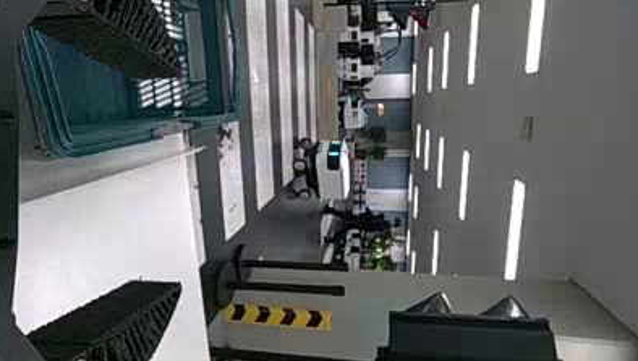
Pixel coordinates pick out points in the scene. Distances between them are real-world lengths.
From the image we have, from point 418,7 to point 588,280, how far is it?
4.792 meters

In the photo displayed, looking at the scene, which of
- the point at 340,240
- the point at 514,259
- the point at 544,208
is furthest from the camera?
the point at 340,240

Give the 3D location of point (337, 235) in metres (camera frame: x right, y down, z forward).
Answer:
(0.522, 1.561, 9.968)

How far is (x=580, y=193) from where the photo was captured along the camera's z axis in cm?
278.5

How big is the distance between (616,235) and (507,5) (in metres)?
3.250

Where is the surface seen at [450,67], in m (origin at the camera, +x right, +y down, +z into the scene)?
(2.816, -2.425, 7.519)

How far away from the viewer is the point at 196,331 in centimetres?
68.5

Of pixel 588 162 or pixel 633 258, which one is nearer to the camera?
pixel 633 258

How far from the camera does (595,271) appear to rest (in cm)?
258.9

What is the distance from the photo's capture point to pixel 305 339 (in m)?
2.512

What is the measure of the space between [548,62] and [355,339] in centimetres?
307.2

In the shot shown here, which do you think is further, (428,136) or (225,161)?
(428,136)

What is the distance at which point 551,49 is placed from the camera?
10.730ft

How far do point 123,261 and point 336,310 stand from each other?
2283mm

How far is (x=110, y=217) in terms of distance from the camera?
458mm

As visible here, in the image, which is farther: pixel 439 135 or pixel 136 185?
pixel 439 135

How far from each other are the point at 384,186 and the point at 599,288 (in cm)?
1063.7

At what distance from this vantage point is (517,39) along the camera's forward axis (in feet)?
13.300

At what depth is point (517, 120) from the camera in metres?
4.013

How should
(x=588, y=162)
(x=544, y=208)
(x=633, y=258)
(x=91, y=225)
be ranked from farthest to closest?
(x=544, y=208), (x=588, y=162), (x=633, y=258), (x=91, y=225)

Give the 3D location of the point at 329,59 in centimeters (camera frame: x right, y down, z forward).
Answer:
(21.1, -247.4, 713.8)

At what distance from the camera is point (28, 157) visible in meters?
0.201

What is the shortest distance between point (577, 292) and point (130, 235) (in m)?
3.245
